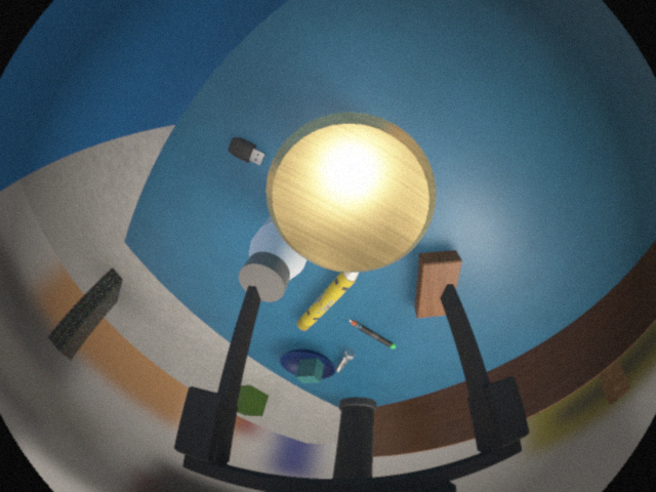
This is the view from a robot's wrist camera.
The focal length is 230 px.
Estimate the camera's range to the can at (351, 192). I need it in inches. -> The camera is 3.1 inches from the can at (351, 192).
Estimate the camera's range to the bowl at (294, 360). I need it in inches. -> The camera is 14.2 inches from the bowl at (294, 360).
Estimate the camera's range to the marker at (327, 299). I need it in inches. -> The camera is 9.9 inches from the marker at (327, 299).
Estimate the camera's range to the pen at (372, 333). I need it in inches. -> The camera is 11.4 inches from the pen at (372, 333).
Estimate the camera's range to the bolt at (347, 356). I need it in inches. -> The camera is 12.4 inches from the bolt at (347, 356).
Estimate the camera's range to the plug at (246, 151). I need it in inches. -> The camera is 7.2 inches from the plug at (246, 151).
